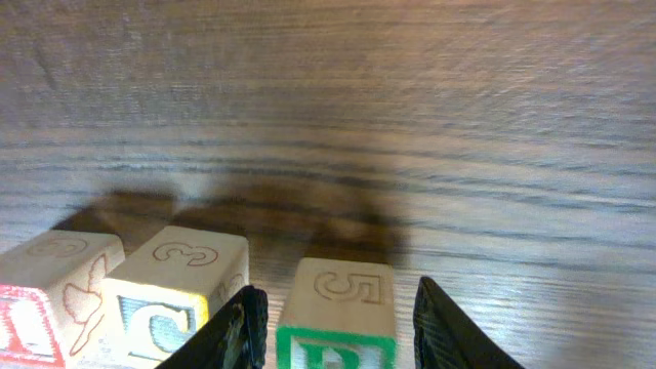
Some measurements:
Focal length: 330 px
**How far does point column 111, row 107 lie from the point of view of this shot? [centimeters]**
It's roughly 10.2 cm from the lens.

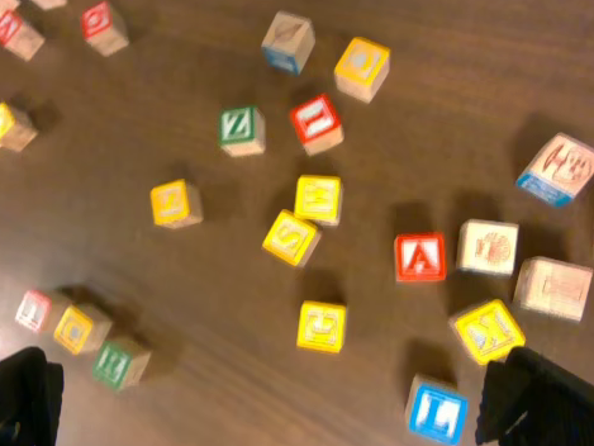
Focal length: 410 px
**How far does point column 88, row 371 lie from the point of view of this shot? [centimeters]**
It's roughly 35.5 cm from the lens.

